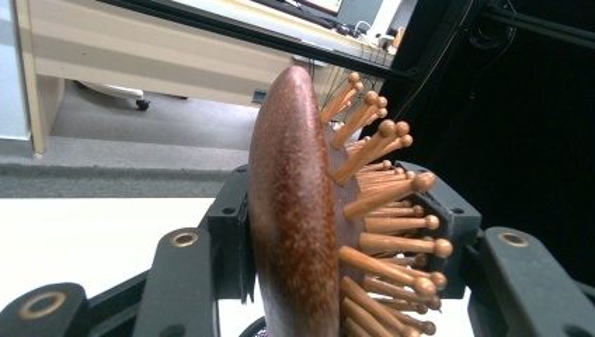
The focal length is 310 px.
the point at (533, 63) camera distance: 107.9 centimeters
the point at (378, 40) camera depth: 157.0 centimeters
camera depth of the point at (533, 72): 108.1 centimeters
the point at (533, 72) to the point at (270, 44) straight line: 94.2 centimeters
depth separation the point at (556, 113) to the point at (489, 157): 20.8 centimeters
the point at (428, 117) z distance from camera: 135.5 centimeters
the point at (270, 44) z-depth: 94.6 centimeters
